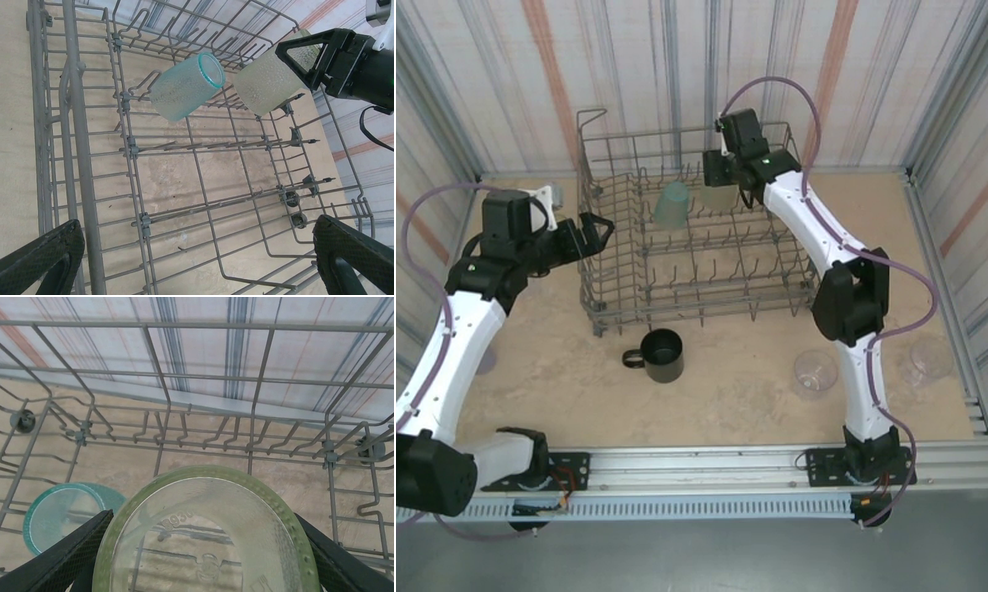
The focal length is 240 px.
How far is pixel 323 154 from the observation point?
72.0cm

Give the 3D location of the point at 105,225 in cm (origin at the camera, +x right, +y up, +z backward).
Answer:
(-11.9, -10.6, -31.7)

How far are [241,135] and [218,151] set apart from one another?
0.091 m

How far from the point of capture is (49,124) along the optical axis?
0.179 m

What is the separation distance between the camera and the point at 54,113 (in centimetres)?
33.6

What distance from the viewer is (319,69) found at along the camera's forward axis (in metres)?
0.264

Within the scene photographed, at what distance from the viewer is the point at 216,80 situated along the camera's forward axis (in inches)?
13.15

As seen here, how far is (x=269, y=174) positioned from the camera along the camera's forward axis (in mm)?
549

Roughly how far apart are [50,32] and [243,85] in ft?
1.032

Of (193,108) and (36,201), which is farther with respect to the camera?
(193,108)

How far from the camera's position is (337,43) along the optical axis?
24.9cm

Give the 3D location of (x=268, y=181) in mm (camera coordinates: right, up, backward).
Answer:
(167, -80, -538)

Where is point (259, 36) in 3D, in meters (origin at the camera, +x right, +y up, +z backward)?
(0.155, 0.261, -0.569)

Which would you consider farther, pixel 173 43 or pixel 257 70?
pixel 173 43

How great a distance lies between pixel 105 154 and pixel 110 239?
117 mm

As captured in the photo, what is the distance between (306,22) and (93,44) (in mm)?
499

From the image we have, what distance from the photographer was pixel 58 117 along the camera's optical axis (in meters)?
0.167

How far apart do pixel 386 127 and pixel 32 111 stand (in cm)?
86.9

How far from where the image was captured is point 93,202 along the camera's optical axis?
0.108m

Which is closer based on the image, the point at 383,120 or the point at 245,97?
the point at 245,97

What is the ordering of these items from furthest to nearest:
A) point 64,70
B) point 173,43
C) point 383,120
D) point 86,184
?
point 383,120, point 173,43, point 64,70, point 86,184

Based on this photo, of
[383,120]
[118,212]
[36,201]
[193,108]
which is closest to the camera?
[36,201]

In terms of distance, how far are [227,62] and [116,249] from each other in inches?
19.28
